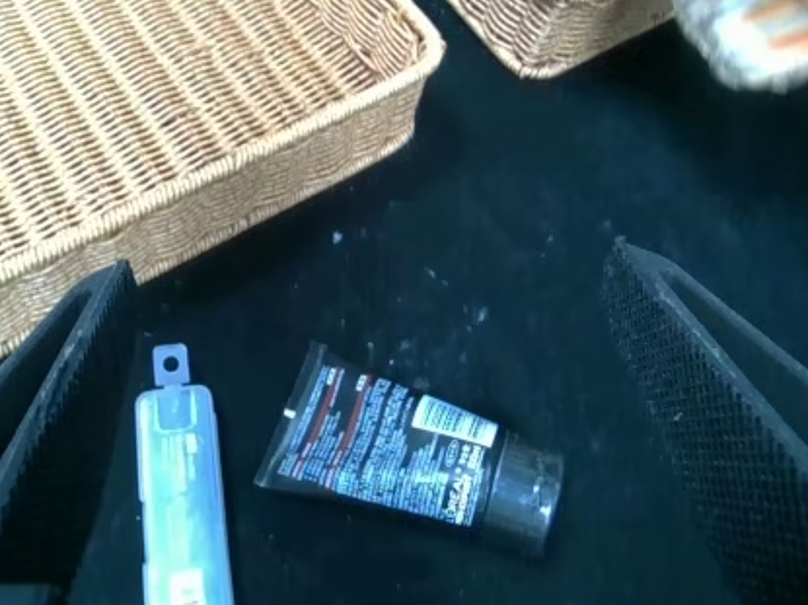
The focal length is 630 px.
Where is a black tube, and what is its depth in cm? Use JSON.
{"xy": [376, 444], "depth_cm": 28.4}
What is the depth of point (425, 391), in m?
0.322
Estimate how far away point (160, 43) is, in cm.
39.3
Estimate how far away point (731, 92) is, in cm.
43.0
